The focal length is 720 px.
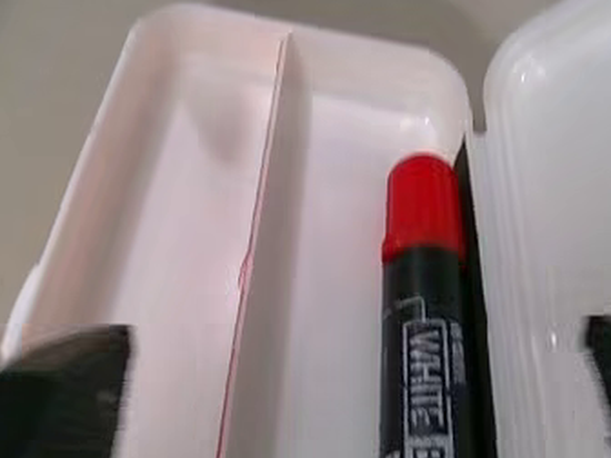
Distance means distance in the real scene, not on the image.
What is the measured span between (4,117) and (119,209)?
0.161ft

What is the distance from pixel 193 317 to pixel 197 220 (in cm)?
2.7

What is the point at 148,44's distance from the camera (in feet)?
0.612

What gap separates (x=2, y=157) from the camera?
0.584 ft

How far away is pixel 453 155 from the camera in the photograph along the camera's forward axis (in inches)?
7.22

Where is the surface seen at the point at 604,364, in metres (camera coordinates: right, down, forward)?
(0.043, 0.019, 0.101)

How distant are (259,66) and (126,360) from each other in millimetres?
116

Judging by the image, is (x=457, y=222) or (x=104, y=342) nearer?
(x=104, y=342)

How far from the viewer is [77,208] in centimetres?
15.0

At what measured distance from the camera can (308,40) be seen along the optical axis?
194 millimetres

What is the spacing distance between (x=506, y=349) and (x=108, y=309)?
8.3 cm

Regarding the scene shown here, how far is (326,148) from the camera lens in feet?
0.615

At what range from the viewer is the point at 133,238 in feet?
0.535

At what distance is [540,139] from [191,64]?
92 millimetres

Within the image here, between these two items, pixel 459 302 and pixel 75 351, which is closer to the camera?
pixel 75 351

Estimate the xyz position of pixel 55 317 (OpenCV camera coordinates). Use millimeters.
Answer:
(-49, 17, 140)

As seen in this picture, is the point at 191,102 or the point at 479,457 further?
the point at 191,102

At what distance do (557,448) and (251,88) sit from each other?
0.123 meters

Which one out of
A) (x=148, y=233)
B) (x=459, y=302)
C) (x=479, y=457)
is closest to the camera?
(x=479, y=457)

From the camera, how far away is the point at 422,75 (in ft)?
0.639

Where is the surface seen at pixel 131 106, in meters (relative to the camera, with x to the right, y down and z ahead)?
(-0.042, -0.030, 0.177)

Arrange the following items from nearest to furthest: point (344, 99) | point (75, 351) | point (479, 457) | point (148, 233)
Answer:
point (75, 351) < point (479, 457) < point (148, 233) < point (344, 99)

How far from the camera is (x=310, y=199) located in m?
0.175
